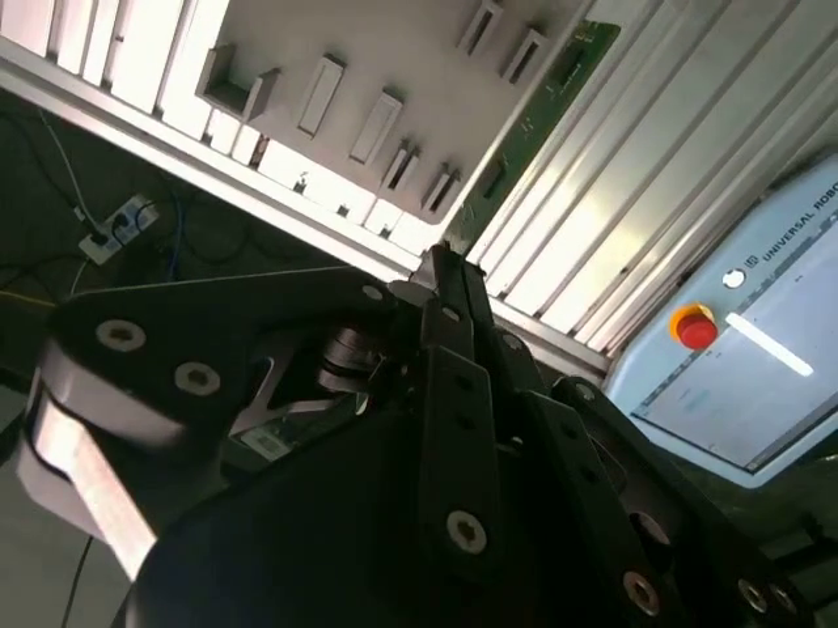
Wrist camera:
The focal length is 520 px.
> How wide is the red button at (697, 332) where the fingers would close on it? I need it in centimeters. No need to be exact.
About 3 cm, judging by the image.
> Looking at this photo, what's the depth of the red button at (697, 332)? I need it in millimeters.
I'd estimate 420 mm.
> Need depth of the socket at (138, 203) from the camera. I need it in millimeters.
1280 mm from the camera.
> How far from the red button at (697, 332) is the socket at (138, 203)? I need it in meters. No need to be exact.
About 1.29 m apart.
